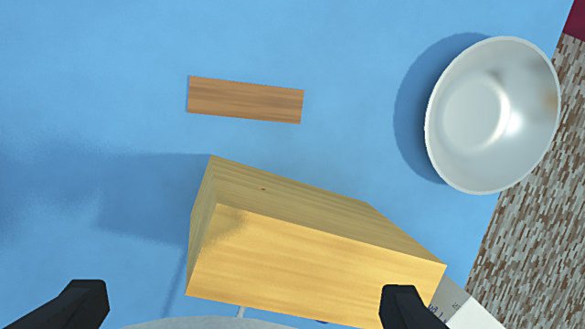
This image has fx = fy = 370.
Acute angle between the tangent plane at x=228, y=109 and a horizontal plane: 0°
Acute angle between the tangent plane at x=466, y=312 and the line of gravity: 89°
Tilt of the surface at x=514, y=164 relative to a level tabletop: 54°
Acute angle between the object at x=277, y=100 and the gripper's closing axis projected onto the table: 5°
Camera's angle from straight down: 19°
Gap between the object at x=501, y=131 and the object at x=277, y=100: 94 mm
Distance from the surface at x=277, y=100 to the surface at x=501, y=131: 208 mm
